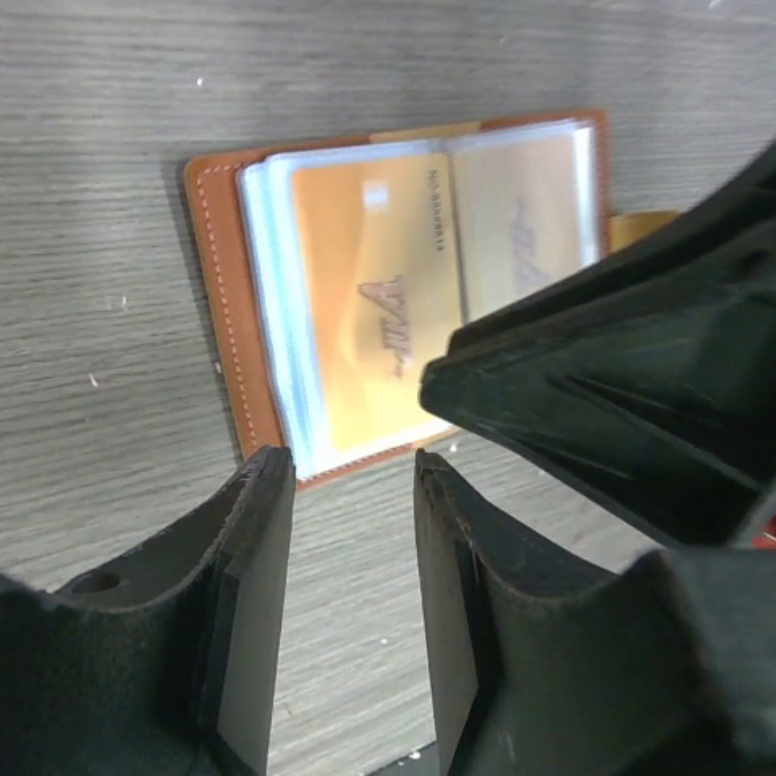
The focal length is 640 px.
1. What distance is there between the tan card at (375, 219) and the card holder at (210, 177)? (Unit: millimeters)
About 49 mm
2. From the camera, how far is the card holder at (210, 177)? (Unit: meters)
About 0.173 m
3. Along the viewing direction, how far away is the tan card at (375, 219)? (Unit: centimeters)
About 19.0 cm
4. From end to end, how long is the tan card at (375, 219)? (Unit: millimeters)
About 89 mm
